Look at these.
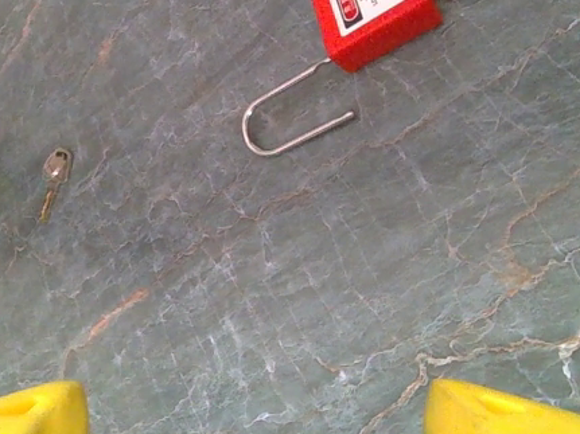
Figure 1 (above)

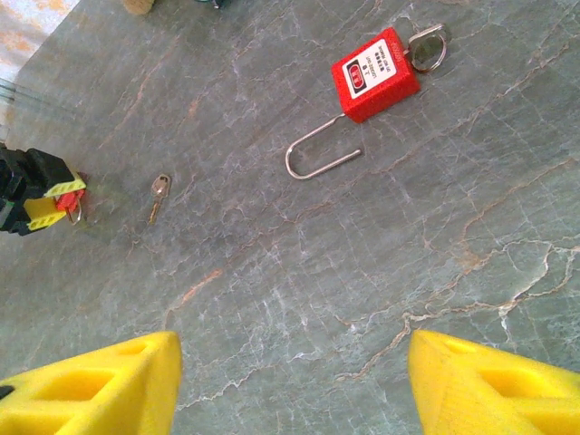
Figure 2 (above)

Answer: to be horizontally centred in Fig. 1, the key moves right.
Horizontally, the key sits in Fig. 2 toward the left.
